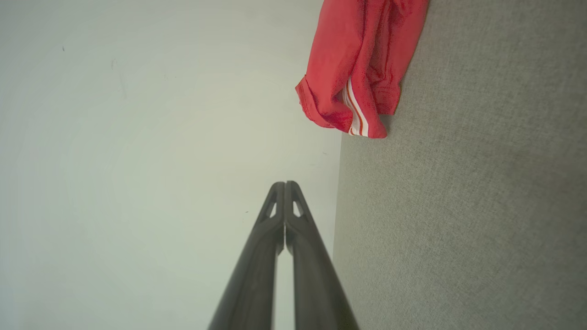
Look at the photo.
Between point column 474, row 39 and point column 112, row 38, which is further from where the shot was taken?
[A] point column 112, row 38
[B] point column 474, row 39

[A] point column 112, row 38

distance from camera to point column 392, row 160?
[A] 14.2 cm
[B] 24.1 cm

[B] 24.1 cm

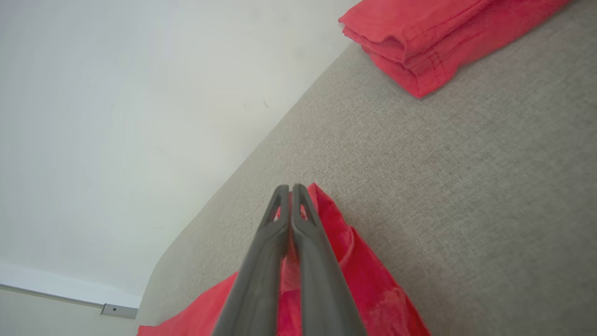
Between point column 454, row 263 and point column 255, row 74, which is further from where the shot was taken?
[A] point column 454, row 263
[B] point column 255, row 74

[B] point column 255, row 74

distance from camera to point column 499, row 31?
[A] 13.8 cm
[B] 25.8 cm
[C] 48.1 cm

[A] 13.8 cm

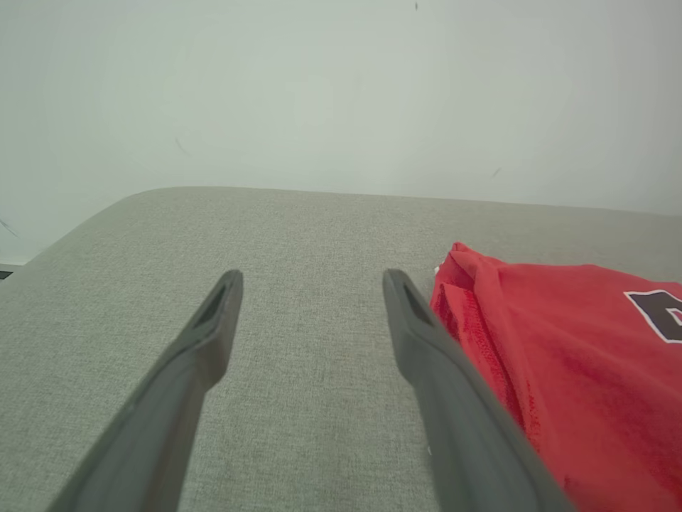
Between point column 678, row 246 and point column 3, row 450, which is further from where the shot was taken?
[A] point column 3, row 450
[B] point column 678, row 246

[B] point column 678, row 246

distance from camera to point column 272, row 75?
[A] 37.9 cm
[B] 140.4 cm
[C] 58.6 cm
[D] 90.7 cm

[C] 58.6 cm

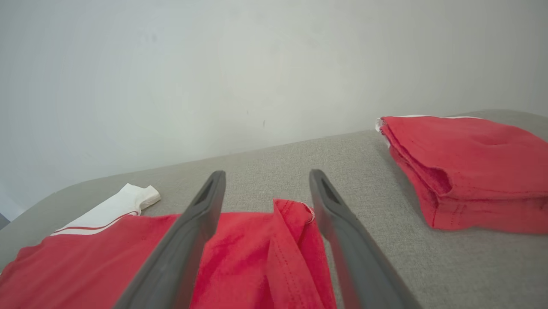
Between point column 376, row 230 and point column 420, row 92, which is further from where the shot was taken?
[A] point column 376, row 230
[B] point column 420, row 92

[B] point column 420, row 92

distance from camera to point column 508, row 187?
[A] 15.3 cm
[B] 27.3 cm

[A] 15.3 cm

